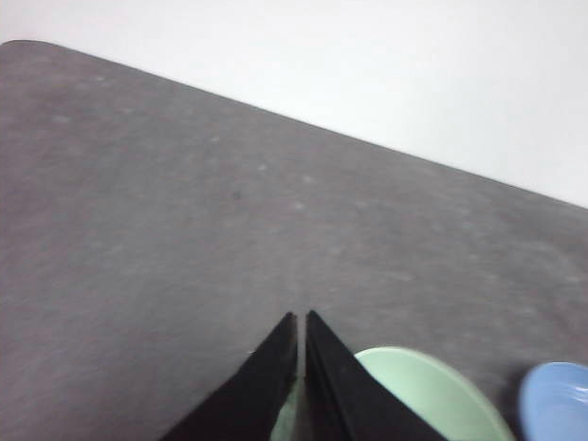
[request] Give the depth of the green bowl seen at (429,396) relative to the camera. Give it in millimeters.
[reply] 319 millimeters.
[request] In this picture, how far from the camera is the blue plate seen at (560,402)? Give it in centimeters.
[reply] 40.3 centimeters.
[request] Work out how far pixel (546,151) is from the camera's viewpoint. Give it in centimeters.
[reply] 81.0 centimeters.
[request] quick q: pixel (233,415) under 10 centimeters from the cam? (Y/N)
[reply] Y.
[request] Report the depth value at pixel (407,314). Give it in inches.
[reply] 17.1 inches.
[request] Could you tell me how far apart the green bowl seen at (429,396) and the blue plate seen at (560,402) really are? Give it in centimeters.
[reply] 17.8 centimeters.
